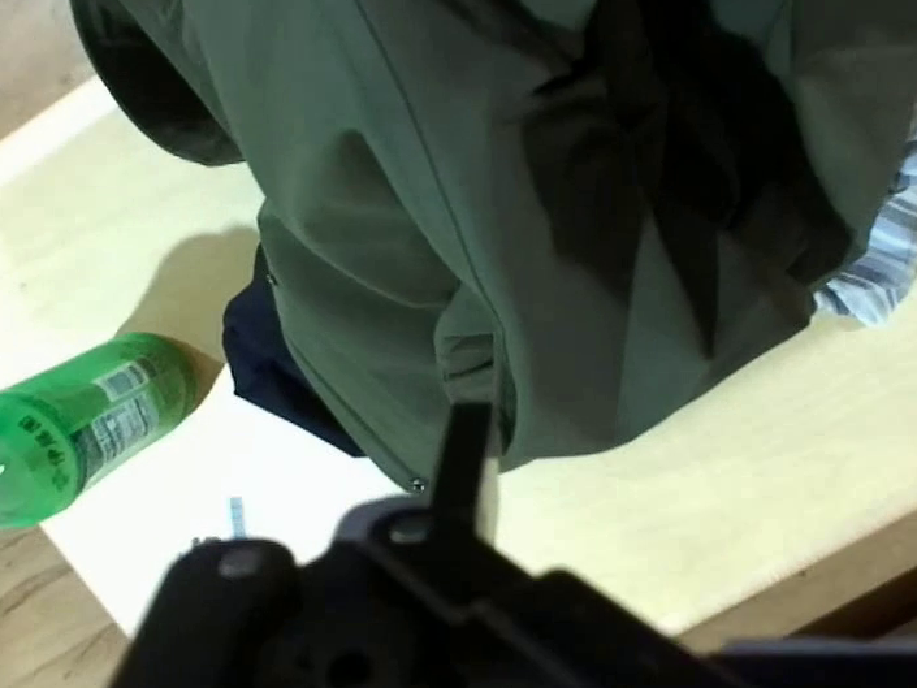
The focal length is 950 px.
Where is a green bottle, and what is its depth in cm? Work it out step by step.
Position in the image: (73, 435)
Endpoints: (12, 387), (77, 498)
Size in pixels = sqrt((77 - 12)^2 + (498 - 387)^2) = 129 px
Actual size ≈ 6.3 cm
Distance = focal length * actual size / size in pixels = 950 * 6.3 / 129 = 46.4 cm
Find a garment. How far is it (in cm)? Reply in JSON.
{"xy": [549, 198], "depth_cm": 29.5}
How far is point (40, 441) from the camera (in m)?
0.453
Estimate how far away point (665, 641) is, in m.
0.089
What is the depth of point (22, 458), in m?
0.444
